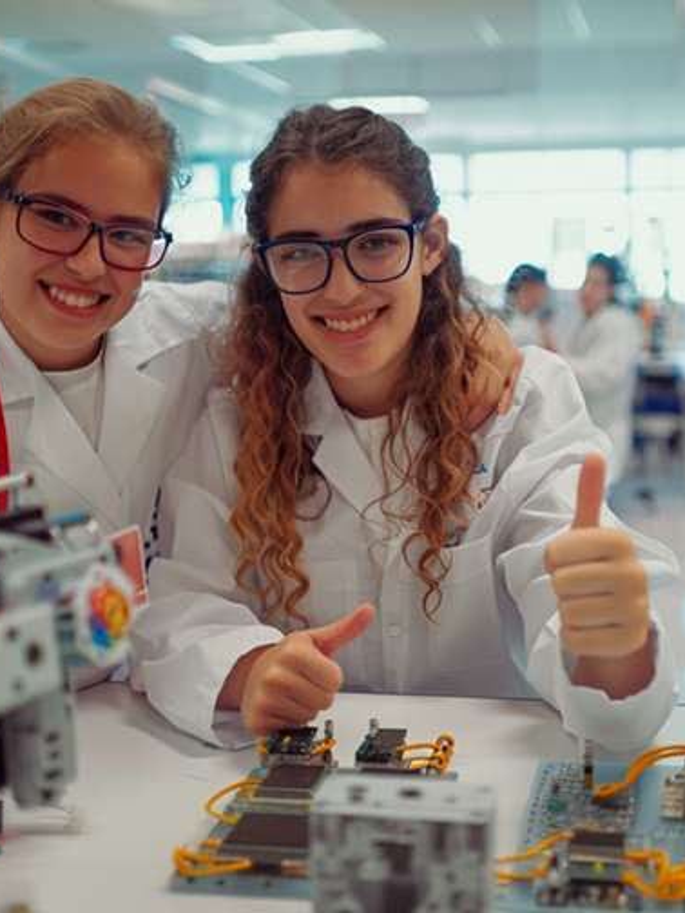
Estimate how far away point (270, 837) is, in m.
1.072
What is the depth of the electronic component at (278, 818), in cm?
113.6
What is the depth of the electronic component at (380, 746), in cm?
126.5
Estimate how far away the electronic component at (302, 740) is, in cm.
130.2
